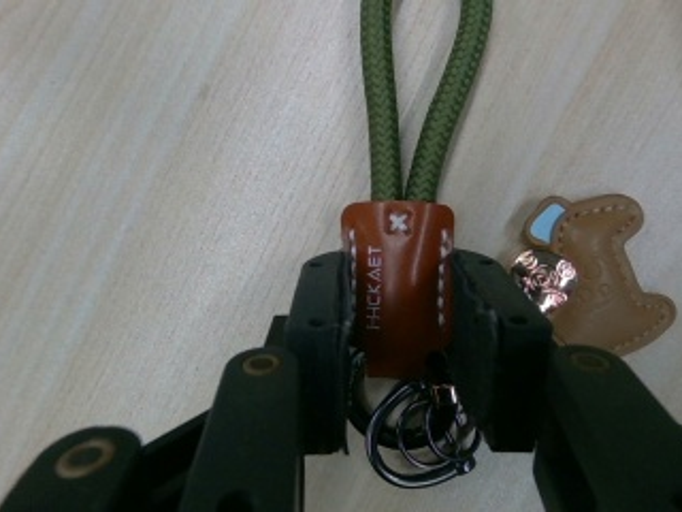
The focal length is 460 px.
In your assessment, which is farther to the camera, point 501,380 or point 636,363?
point 636,363

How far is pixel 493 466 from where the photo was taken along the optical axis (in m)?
0.112

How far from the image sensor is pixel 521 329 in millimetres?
67

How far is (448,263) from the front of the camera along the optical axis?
0.291ft

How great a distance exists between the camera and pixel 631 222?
106 millimetres

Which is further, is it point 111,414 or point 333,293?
point 111,414

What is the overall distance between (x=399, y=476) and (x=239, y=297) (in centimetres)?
5.6

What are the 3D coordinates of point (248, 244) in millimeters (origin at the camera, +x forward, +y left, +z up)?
(116, 23, 3)

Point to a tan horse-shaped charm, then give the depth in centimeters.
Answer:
(595,278), 10.6 centimeters

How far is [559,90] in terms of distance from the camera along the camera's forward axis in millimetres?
108

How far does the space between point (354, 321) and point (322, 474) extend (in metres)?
0.051

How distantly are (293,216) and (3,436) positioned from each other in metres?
0.096

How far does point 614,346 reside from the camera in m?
0.106

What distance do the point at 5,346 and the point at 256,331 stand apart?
0.218 feet

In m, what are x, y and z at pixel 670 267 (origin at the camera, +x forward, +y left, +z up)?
(0.108, -0.080, -0.003)

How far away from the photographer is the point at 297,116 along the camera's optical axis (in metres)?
0.114

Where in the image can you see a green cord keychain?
[442,118]

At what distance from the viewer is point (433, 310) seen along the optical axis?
8.8 centimetres
